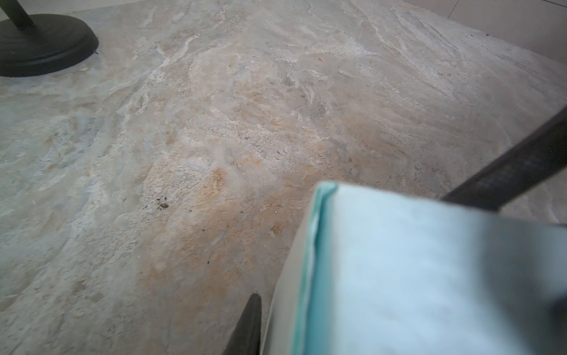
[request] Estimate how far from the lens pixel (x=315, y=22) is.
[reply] 0.344 m.
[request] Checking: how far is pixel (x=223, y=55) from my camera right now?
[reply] 0.266 m.
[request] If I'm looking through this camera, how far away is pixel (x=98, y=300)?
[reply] 0.113 m.
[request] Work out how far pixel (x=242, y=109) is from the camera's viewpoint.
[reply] 0.209 m.
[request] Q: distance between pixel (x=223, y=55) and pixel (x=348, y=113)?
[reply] 0.181 m.
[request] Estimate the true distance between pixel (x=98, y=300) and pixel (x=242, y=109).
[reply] 0.180 m.
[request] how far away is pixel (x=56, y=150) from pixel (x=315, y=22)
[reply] 0.393 m.
